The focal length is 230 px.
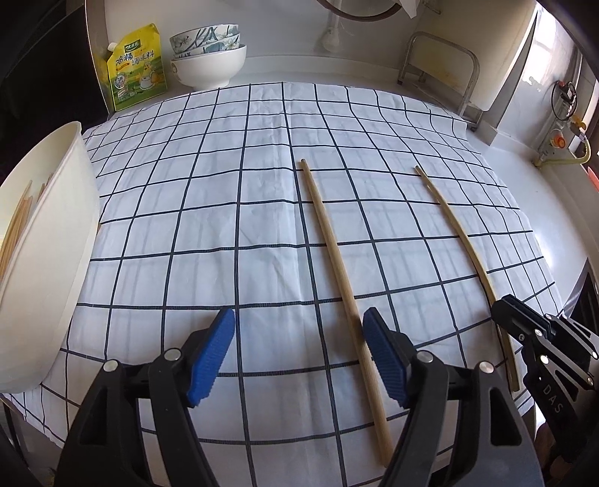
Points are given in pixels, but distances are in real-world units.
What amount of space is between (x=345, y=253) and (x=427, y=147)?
0.210m

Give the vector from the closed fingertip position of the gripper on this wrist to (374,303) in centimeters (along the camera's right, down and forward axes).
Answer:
(4.6, -0.3, 0.3)

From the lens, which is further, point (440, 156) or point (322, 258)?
point (440, 156)

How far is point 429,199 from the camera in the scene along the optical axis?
0.617 feet

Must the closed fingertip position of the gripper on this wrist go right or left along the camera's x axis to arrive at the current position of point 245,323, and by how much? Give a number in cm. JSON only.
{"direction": "left", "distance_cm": 3.0}

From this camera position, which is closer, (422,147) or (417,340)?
(417,340)

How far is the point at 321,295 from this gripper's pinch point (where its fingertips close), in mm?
16

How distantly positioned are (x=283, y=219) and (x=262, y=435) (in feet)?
0.448

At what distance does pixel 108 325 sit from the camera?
0.354ft

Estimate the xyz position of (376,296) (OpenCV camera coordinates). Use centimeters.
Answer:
(4.8, 2.8, 13.6)

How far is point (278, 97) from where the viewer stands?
265 mm

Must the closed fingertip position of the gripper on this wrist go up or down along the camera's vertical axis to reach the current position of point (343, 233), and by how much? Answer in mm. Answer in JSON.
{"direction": "up", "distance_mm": 48}

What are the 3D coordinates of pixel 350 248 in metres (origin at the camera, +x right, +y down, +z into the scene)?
(0.035, -0.002, 0.153)

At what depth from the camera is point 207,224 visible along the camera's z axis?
0.504ft

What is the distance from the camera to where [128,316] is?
114mm

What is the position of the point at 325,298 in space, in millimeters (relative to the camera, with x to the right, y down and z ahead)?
(16, 27, 134)

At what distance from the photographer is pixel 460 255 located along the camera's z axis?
0.516 ft

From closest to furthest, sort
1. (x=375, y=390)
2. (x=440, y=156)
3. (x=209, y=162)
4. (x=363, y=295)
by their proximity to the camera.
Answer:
(x=375, y=390), (x=363, y=295), (x=209, y=162), (x=440, y=156)

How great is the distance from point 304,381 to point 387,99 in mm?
368

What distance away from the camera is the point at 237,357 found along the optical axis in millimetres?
110

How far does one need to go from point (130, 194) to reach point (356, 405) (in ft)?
0.798

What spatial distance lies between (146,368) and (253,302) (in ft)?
0.235

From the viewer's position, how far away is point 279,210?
0.163 metres

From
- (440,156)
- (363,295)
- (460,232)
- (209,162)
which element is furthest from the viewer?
(440,156)

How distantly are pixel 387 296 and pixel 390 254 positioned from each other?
0.106 feet

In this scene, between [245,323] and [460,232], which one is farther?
[460,232]

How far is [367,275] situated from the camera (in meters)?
0.143
